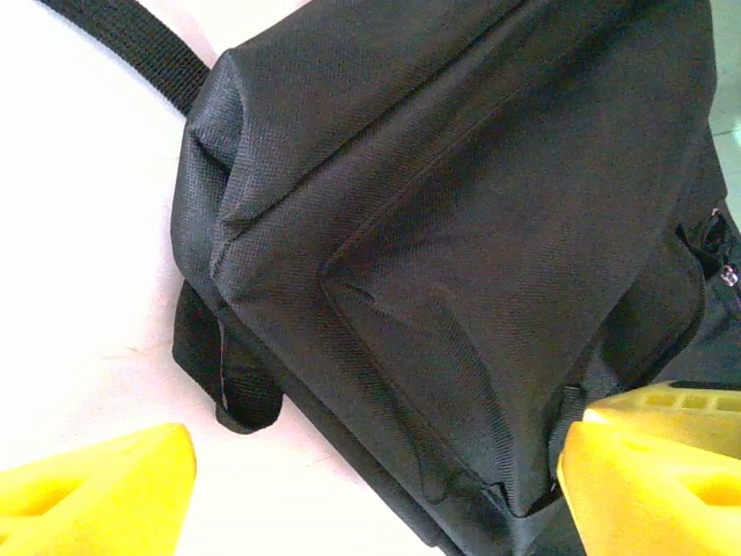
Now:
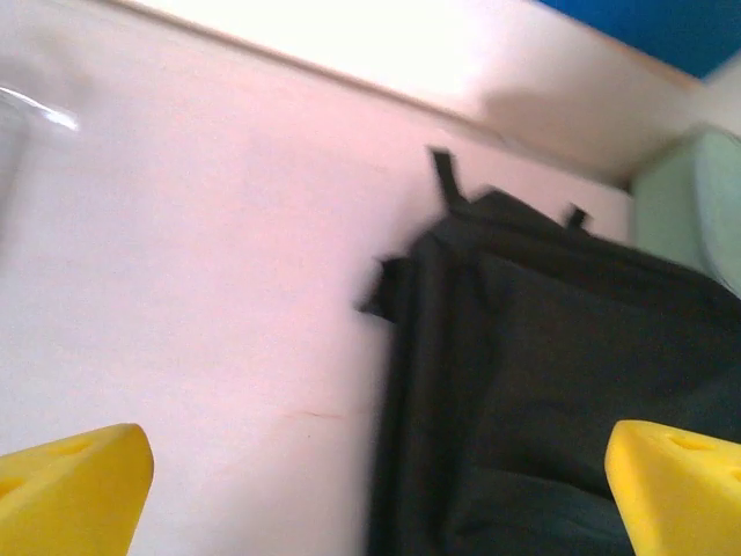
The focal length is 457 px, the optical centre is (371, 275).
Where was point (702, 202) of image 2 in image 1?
out of view
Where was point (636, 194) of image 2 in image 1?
out of view
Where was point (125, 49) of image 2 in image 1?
out of view
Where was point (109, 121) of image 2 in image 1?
out of view
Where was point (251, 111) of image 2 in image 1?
out of view
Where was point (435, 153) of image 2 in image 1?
out of view
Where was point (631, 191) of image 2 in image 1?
out of view
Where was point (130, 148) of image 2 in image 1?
out of view
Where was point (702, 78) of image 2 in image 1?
out of view
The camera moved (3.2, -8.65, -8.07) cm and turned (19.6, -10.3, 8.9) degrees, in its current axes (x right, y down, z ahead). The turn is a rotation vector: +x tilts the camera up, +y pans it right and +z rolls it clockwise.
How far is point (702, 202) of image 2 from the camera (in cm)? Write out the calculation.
Match in image 1: out of view, so can't triangulate
Estimated depth ≈ 45.1 cm
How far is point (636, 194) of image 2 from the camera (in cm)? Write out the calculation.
Match in image 1: out of view, so can't triangulate
Estimated depth ≈ 55.2 cm
